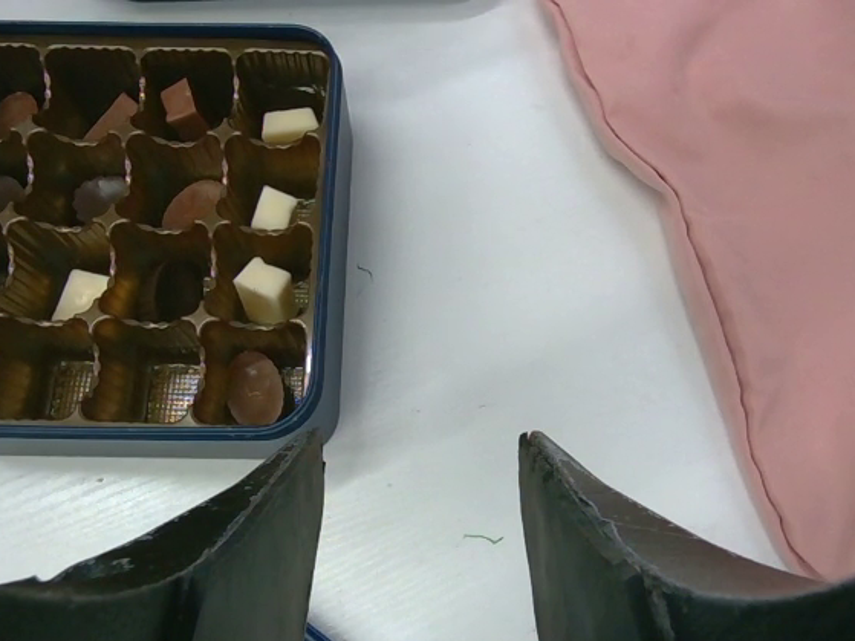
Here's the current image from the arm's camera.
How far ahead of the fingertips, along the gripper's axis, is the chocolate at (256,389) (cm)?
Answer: Approx. 8.7 cm.
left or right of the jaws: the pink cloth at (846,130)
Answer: Right, I think.
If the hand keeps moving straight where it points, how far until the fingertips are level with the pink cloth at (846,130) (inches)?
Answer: Estimated 7.7 in.
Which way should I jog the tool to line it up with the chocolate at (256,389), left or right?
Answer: The chocolate at (256,389)? left.
